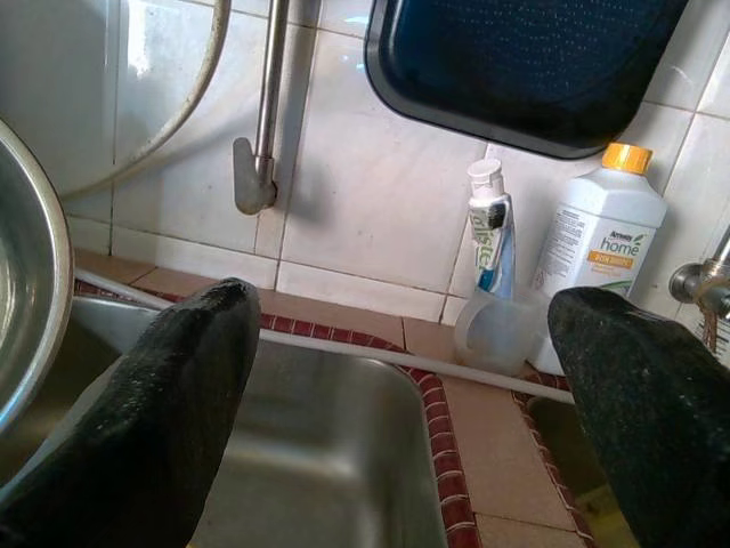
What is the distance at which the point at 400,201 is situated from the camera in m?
0.492

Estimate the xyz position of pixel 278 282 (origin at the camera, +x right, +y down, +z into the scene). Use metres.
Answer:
(-0.098, 0.019, 0.517)

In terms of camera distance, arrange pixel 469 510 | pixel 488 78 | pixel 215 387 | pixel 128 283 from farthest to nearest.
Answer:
pixel 128 283 > pixel 488 78 > pixel 469 510 > pixel 215 387

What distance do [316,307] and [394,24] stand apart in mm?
286

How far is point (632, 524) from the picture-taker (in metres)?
0.072

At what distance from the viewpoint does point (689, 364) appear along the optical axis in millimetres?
65

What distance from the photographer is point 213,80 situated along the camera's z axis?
0.462 meters

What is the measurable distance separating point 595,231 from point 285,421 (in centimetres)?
34.9

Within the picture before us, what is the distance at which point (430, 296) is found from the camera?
0.519 meters

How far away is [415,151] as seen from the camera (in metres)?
0.478

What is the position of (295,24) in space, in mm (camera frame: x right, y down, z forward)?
(-68, -234, 444)

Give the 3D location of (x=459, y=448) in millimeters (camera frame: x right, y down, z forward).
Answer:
(66, 129, 325)

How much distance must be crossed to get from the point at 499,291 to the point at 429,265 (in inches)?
4.58

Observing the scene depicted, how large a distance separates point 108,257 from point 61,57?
207mm

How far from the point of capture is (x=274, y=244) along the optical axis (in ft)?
1.661

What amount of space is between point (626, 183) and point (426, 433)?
285 mm

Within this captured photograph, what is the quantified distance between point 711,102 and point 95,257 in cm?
66.0

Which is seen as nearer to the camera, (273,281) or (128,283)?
(128,283)

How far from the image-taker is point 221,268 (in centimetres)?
51.5

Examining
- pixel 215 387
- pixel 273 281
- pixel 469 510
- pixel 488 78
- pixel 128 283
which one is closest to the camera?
pixel 215 387

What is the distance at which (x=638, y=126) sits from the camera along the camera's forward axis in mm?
463

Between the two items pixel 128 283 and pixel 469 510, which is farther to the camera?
pixel 128 283

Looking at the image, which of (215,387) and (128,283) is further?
(128,283)
